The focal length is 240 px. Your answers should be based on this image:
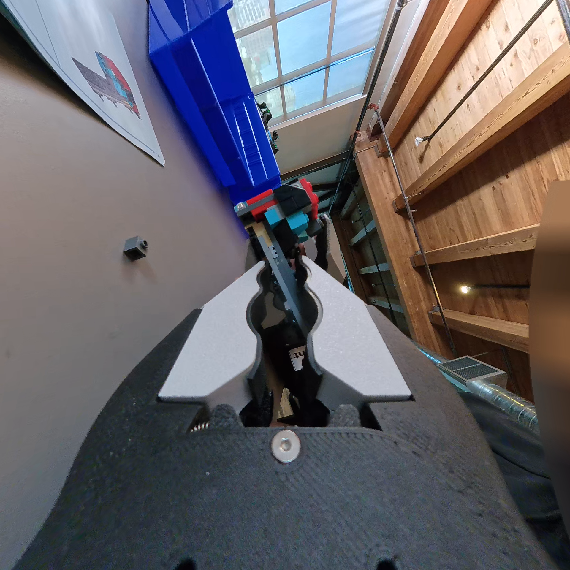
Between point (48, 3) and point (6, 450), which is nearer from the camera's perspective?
point (6, 450)

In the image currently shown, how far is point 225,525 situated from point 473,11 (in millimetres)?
4081

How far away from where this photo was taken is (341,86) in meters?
3.753

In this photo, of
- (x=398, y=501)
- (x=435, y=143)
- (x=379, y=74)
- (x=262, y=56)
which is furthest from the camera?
(x=435, y=143)

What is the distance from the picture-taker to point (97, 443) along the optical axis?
54mm

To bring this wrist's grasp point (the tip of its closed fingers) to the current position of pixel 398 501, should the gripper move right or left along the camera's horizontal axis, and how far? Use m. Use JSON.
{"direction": "right", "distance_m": 0.020}

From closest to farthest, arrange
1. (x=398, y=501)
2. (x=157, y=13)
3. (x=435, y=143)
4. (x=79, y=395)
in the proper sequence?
(x=398, y=501), (x=79, y=395), (x=157, y=13), (x=435, y=143)

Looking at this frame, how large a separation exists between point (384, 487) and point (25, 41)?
0.214 m

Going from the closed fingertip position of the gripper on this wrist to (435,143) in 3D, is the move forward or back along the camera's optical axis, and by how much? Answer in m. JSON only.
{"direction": "forward", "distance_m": 3.517}

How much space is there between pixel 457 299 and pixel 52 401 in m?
5.327

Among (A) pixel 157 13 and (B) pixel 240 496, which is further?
(A) pixel 157 13

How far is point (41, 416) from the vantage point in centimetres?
7.3

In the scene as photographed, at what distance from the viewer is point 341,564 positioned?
0.121ft

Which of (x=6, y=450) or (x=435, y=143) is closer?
(x=6, y=450)

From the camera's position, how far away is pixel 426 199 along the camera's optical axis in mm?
4348

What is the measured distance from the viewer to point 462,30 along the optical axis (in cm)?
255.9

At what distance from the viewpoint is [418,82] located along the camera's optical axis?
10.602 feet

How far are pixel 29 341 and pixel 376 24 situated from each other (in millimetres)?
4496

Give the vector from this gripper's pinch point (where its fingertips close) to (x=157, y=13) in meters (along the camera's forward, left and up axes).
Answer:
(0.145, 0.159, 0.322)

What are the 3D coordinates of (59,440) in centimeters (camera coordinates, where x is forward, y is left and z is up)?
(7.5, 7.1, -4.9)

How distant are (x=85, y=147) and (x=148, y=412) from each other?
14.2cm

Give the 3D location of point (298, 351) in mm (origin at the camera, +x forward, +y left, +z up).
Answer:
(269, -15, -75)

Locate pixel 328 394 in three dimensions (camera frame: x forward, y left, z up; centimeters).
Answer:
(7.0, -1.3, -3.2)

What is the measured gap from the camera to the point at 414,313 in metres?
4.998

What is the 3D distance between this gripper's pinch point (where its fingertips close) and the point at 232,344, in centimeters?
8.4

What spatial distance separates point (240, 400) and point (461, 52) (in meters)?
4.411

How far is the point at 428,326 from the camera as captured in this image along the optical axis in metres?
4.979
